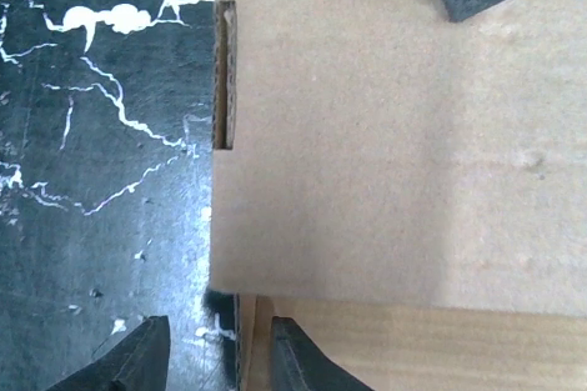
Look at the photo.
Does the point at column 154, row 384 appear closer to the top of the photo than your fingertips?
No.
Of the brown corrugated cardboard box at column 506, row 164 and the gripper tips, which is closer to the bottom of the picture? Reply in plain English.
The gripper tips are closer to the bottom edge than the brown corrugated cardboard box at column 506, row 164.
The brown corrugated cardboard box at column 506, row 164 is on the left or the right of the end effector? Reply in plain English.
Right for the brown corrugated cardboard box at column 506, row 164.
